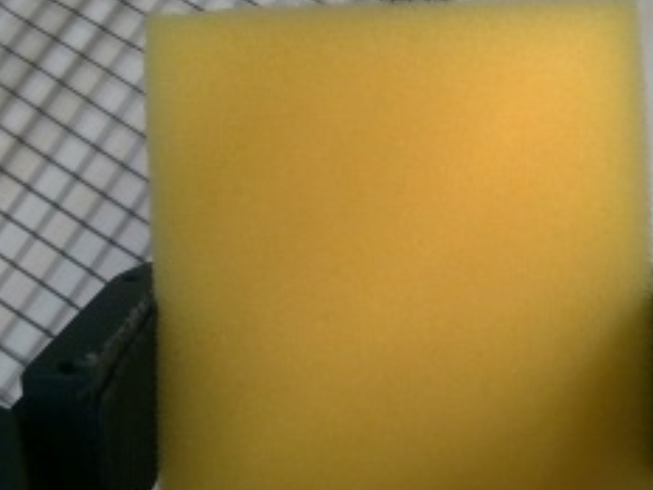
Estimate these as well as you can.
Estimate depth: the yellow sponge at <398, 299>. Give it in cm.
about 7.7 cm
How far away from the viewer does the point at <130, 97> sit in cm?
about 23.2 cm
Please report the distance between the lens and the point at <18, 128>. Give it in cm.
about 23.2 cm
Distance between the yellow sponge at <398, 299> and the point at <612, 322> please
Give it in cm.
about 2.9 cm
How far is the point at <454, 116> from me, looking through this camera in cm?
about 7.7 cm
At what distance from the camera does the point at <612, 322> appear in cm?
about 7.9 cm
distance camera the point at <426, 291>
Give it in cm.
about 7.7 cm
